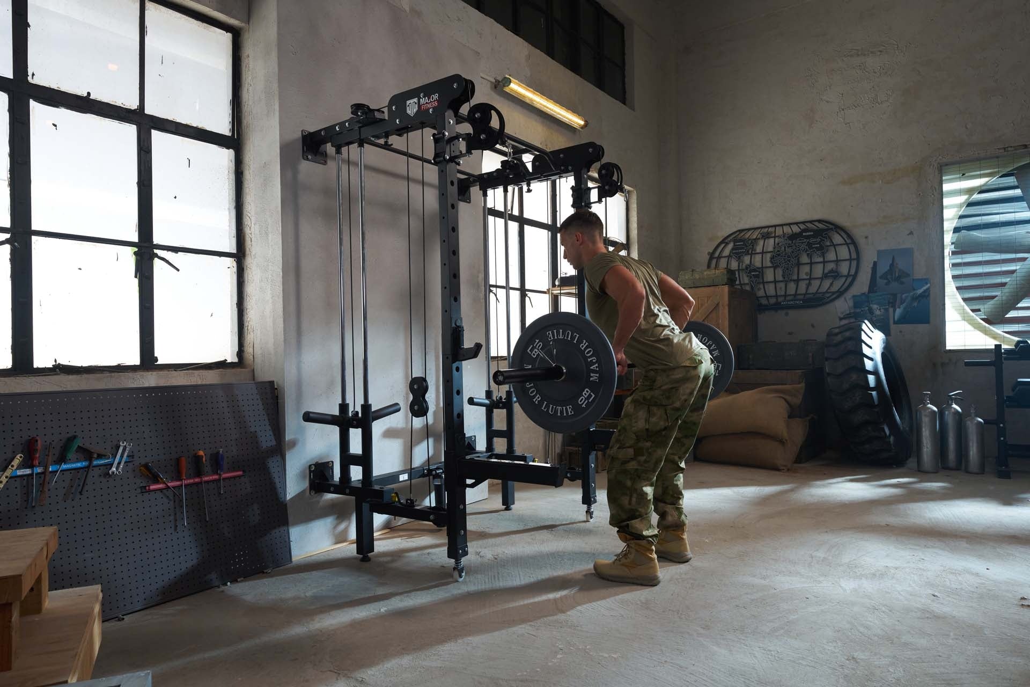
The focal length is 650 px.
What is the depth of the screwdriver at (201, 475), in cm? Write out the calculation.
Opposite edges: (201, 449), (205, 519)
Actual span across the line of sight ≈ 29.6 cm
Apparent span = √((205 − 201)² + (519 − 449)²) = 70 px
Distance from the camera = focal length × actual span / apparent span = 650 × 29.6 / 70 = 274.9 cm
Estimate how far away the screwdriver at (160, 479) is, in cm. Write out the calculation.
Opposite edges: (141, 464), (175, 529)
Actual span across the line of sight ≈ 29.4 cm
Apparent span = √((175 − 141)² + (529 − 464)²) = 73 px
Distance from the camera = focal length × actual span / apparent span = 650 × 29.4 / 73 = 261.8 cm
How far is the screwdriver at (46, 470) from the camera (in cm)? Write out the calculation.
Opposite edges: (51, 443), (42, 506)
Actual span across the line of sight ≈ 22.8 cm
Apparent span = √((51 − 42)² + (506 − 443)²) = 64 px
Distance from the camera = focal length × actual span / apparent span = 650 × 22.8 / 64 = 231.6 cm
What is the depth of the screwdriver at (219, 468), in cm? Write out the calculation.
Opposite edges: (220, 449), (220, 492)
Actual span across the line of sight ≈ 19.0 cm
Apparent span = 492 − 449 = 43 px
Distance from the camera = focal length × actual span / apparent span = 650 × 19.0 / 43 = 287.2 cm
